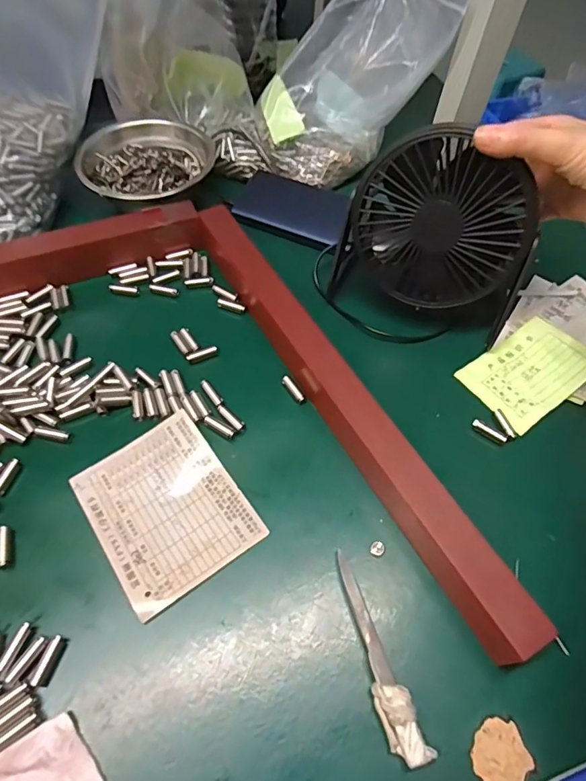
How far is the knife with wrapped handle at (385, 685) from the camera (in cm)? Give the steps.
Edge pixels: (336, 551), (432, 761)
Actual span: about 12.6 cm
Apparent span = sqrt((432 - 336)^2 + (761 - 551)^2) = 231 px
Focal length: about 480 px
Distance from the camera = focal length * actual span / apparent span = 480 * 12.6 / 231 = 26.2 cm
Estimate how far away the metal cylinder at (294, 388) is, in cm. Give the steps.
Edge pixels: (282, 376), (303, 403)
Actual span: about 2.6 cm
Apparent span = sqrt((303 - 282)^2 + (403 - 376)^2) = 34 px
Distance from the camera = focal length * actual span / apparent span = 480 * 2.6 / 34 = 36.7 cm
